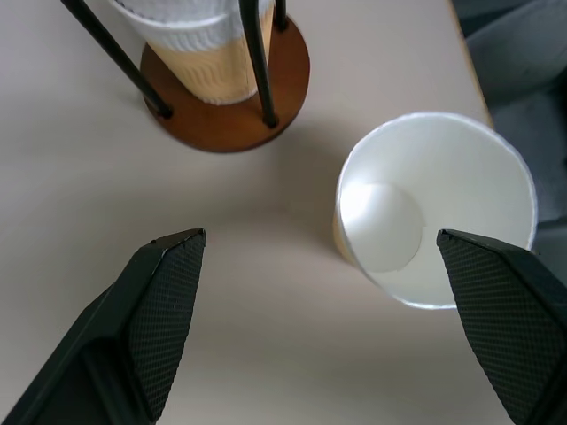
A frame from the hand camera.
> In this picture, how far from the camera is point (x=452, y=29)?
23.0 centimetres
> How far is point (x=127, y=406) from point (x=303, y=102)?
19.1 centimetres
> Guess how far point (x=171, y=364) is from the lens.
7.7 centimetres
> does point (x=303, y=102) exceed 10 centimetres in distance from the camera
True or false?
true
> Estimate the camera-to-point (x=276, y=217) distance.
21.2 centimetres
